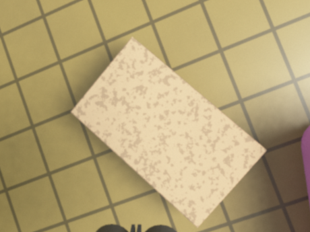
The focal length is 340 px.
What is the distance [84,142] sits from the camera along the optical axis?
0.259m

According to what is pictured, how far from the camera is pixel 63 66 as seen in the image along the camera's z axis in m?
0.261

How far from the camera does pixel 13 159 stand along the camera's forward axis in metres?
0.271

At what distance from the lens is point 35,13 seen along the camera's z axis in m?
0.264

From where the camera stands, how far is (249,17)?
0.763 feet

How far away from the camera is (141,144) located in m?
0.204

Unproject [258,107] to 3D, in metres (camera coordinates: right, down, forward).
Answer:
(0.073, -0.006, 0.233)

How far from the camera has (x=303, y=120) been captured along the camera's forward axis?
0.747 ft

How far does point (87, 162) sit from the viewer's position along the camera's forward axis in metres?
0.259

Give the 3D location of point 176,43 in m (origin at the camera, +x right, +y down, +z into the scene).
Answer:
(0.016, -0.053, 0.243)

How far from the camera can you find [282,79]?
22.9 cm

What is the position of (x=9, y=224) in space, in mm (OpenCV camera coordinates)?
(-114, 85, 272)
